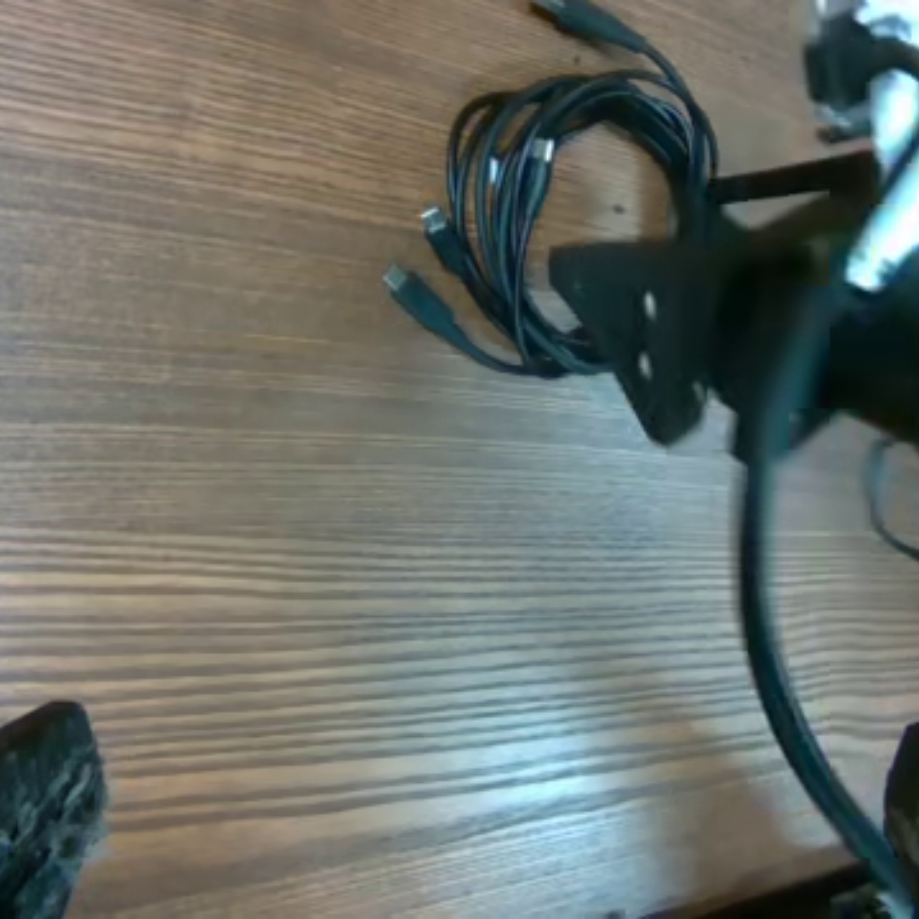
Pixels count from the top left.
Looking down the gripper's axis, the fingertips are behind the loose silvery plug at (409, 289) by 24.3 cm.
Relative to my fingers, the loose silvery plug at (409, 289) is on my left.
